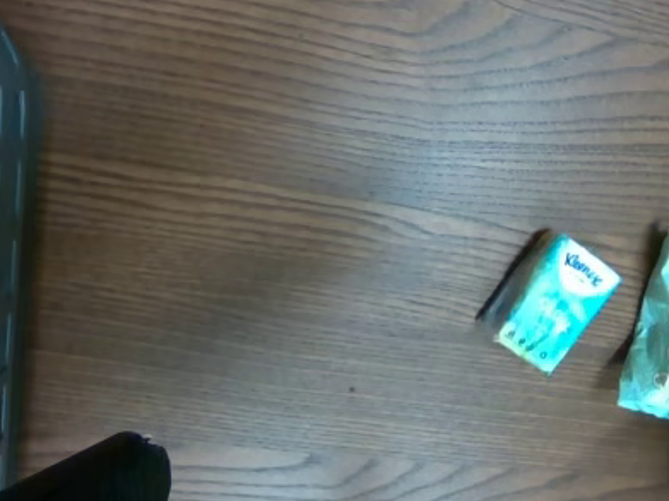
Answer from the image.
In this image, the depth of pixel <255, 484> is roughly 14.0 in.
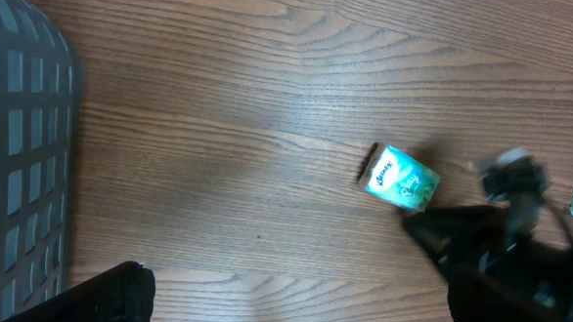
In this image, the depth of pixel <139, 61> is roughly 11.9 in.
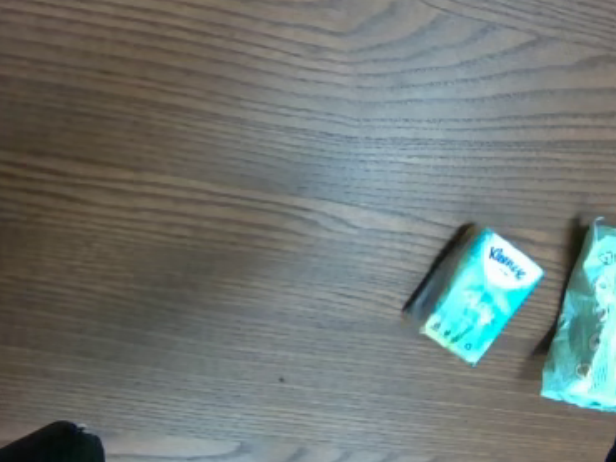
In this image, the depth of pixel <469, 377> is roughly 14.0 in.
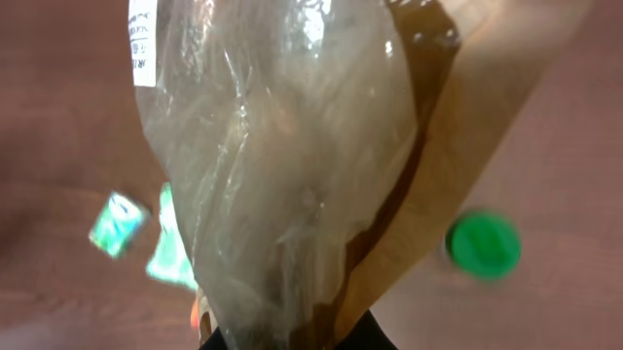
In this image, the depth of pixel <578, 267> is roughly 14.5 in.
